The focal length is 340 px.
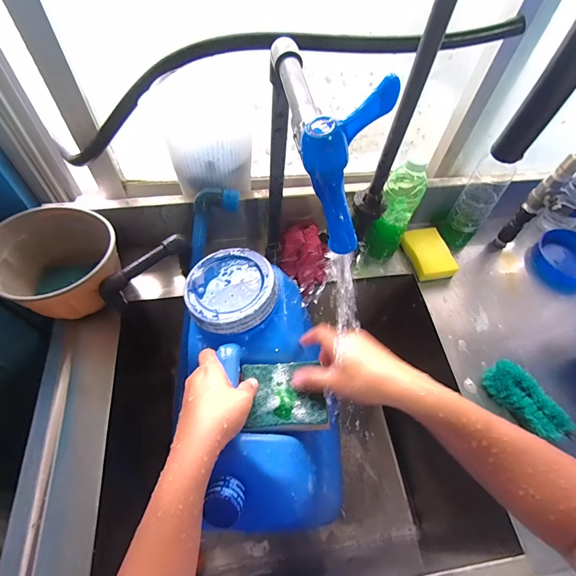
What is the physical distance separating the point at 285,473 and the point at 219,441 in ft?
0.28

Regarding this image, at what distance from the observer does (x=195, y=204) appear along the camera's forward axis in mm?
544

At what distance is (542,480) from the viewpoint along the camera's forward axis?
0.31 meters

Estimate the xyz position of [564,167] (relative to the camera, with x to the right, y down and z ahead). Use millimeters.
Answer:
(422, -184, 526)

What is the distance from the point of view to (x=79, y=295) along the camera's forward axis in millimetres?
488

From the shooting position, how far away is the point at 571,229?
707 mm

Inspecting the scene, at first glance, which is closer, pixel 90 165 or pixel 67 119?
pixel 67 119

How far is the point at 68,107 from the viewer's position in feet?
1.76

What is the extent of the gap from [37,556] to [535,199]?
86.6 cm

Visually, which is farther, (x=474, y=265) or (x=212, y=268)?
(x=474, y=265)

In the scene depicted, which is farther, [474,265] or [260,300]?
[474,265]

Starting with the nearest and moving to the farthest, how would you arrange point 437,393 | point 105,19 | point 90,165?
point 437,393 < point 105,19 < point 90,165

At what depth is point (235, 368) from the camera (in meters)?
0.39

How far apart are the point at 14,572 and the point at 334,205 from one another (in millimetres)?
530

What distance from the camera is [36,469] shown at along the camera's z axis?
445 millimetres

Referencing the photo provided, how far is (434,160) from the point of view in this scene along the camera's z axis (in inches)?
27.83

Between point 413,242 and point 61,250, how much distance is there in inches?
24.20

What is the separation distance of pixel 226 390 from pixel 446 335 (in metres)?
0.40

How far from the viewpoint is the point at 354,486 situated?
2.505 feet

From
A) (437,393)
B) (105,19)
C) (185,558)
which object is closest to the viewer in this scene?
(185,558)

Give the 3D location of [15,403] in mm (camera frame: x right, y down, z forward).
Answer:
(-550, 232, 697)

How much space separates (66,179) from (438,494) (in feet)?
3.20

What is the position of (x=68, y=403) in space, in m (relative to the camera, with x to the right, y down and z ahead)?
(-0.315, 0.165, 0.493)
